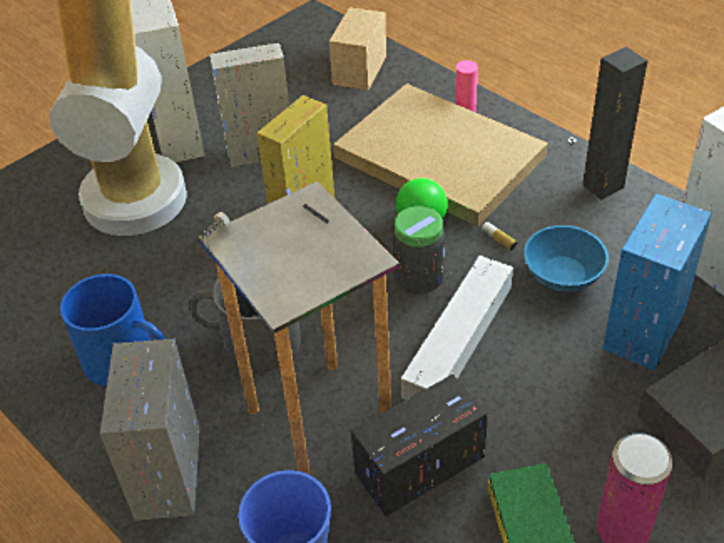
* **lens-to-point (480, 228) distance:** 4 feet
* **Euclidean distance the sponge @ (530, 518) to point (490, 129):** 2 feet
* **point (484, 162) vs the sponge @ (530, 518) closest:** The sponge @ (530, 518)
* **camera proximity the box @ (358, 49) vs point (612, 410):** Point (612, 410)
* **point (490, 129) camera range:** 5 feet
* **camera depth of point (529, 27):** 9 feet
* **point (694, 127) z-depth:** 8 feet
